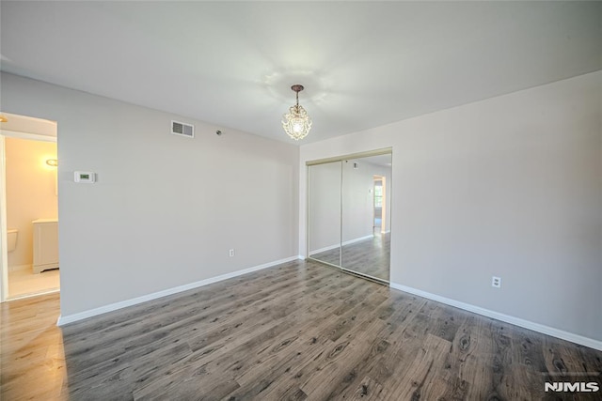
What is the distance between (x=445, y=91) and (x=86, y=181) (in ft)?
13.8

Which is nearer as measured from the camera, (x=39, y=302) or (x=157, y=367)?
(x=157, y=367)

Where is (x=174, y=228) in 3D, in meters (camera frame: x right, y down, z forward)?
(-1.85, 0.41, 3.04)

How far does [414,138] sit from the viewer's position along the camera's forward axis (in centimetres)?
307

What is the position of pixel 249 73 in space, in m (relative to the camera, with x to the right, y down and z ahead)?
(-0.50, -1.24, 2.02)

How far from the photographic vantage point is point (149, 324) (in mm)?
2311

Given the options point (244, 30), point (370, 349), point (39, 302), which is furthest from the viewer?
point (39, 302)

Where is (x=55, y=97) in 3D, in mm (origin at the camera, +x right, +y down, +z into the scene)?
(-2640, -1111, 2225)

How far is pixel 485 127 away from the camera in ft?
8.17

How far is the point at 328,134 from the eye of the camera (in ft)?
13.1

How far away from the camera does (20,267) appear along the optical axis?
3656mm

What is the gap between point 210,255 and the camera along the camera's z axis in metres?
3.40

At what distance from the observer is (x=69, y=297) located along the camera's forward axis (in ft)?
7.55

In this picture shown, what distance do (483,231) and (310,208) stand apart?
3.02m

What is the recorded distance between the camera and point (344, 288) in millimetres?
3260

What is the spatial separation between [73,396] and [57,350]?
2.51 feet

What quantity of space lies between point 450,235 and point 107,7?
12.9 ft

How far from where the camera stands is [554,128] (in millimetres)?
2119

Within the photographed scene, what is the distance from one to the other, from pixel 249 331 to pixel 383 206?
3435mm

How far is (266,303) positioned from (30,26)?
326 cm

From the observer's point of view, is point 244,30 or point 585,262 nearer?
point 244,30

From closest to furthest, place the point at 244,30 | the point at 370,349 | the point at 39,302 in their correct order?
the point at 244,30 → the point at 370,349 → the point at 39,302

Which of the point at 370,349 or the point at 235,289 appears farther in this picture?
the point at 235,289
